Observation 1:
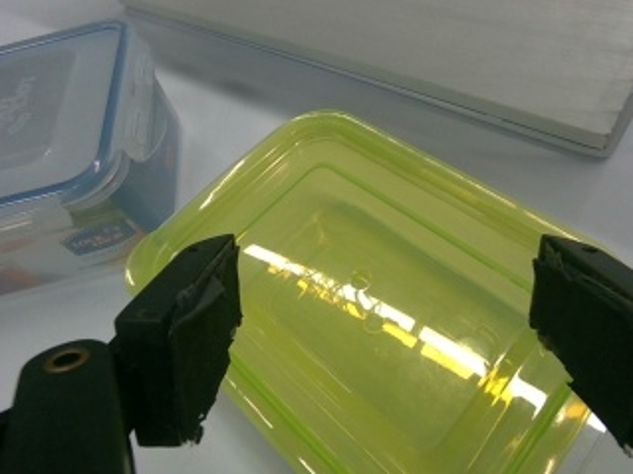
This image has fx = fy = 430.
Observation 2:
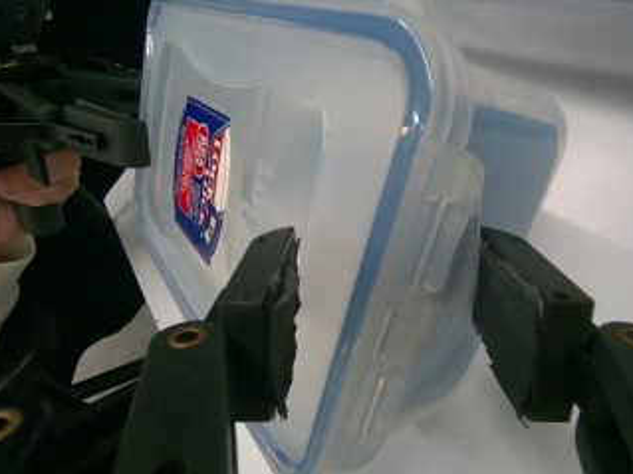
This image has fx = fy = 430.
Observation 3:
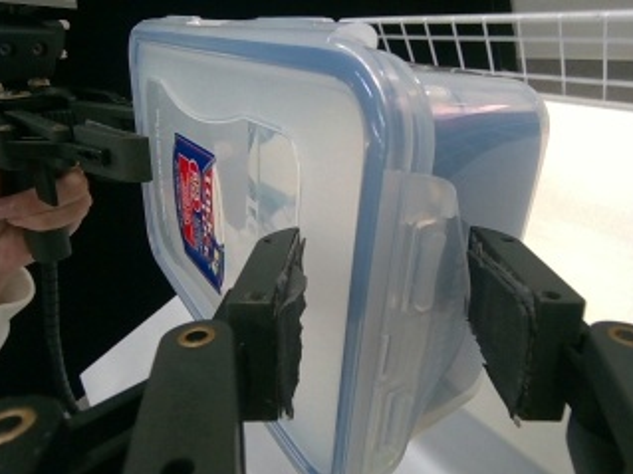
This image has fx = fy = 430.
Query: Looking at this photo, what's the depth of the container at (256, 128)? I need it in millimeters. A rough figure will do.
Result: Approx. 125 millimeters.
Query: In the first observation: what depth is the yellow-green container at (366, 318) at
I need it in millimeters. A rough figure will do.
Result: Approx. 190 millimeters.
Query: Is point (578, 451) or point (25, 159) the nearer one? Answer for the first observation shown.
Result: Point (578, 451).
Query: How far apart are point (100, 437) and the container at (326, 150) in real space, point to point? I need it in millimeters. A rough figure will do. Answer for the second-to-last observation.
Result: Approx. 67 millimeters.
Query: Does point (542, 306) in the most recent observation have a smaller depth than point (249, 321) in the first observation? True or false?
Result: True.
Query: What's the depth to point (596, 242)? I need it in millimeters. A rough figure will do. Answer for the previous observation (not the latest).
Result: Approx. 144 millimeters.
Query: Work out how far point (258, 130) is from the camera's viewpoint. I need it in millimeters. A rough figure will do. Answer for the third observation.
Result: Approx. 124 millimeters.
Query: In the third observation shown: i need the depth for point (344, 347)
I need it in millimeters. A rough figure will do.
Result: Approx. 92 millimeters.
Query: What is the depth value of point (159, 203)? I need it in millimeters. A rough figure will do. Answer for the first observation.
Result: Approx. 232 millimeters.
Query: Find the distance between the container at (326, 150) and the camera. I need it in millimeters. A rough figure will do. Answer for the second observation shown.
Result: Approx. 96 millimeters.
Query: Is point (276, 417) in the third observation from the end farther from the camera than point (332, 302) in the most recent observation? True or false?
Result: True.
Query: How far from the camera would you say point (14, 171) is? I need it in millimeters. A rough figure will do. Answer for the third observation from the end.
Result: Approx. 192 millimeters.
